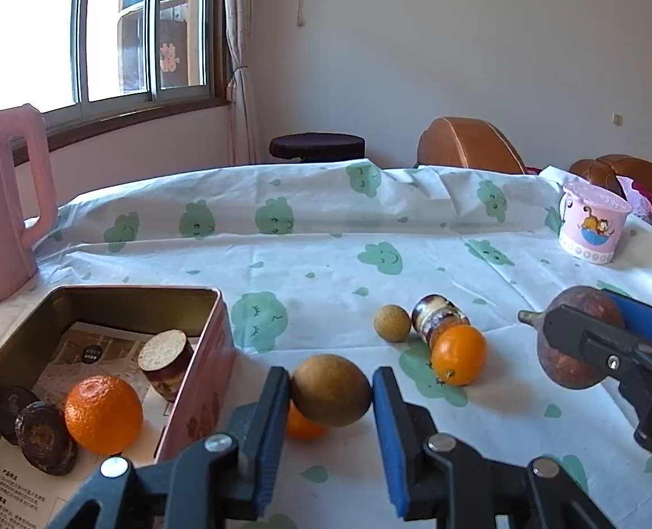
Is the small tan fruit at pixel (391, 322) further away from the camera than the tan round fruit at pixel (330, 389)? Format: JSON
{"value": true}
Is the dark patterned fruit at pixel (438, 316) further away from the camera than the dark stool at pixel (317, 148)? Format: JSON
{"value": false}
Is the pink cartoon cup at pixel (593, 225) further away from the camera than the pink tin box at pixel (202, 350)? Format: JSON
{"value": true}
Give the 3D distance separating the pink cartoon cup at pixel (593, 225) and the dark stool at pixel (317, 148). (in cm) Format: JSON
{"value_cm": 180.2}
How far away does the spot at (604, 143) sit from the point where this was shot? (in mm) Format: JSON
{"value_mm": 1987}
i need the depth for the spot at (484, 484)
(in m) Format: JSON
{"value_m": 0.058}
